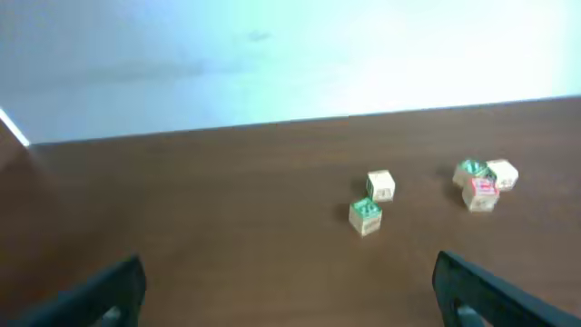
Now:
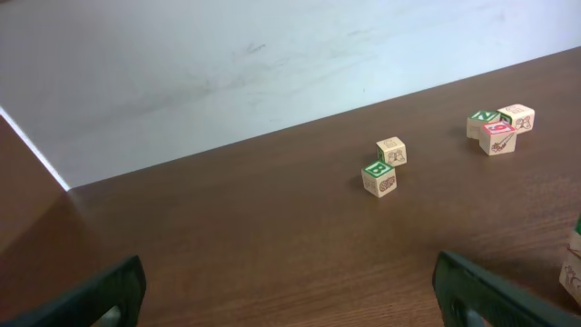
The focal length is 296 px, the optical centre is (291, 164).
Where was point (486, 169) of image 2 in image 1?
[463, 225]
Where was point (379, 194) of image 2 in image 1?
[363, 232]
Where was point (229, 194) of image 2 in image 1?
[211, 196]
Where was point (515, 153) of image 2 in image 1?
[492, 212]
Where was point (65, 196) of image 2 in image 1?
[25, 153]
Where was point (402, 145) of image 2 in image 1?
[393, 184]
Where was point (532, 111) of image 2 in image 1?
[516, 173]
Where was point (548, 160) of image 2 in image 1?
[519, 228]
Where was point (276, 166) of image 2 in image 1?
[262, 171]
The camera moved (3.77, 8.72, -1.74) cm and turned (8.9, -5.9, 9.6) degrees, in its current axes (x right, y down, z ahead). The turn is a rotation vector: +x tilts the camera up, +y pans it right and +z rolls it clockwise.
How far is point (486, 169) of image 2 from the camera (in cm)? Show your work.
Match in image 1: (463, 225)
Lens distortion: small
Corrected for the turn = (463, 225) rotated by (-8.9, 5.9, -9.6) degrees = (528, 245)
Parallax in y = 245 − 169 = 76 px
Pixels from centre = 245 − 164 = 81 px
Depth = (focal length × move down − pixels from centre × move ahead) ÷ parallax = (296 × 8.72 − 81 × (-1.74)) ÷ 76 = (2581.12 − (-140.94)) ÷ 76 = 2722.06 ÷ 76 = 35.8 cm
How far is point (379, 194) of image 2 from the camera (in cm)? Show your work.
Match in image 1: (363, 232)
Lens distortion: small
Corrected for the turn = (363, 232) rotated by (-8.9, 5.9, -9.6) degrees = (416, 269)
Parallax in y = 269 − 194 = 75 px
Pixels from centre = 269 − 164 = 105 px
Depth = (focal length × move down − pixels from centre × move ahead) ÷ parallax = (296 × 8.72 − 105 × (-1.74)) ÷ 75 = (2581.12 − (-182.7)) ÷ 75 = 2763.82 ÷ 75 = 36.9 cm
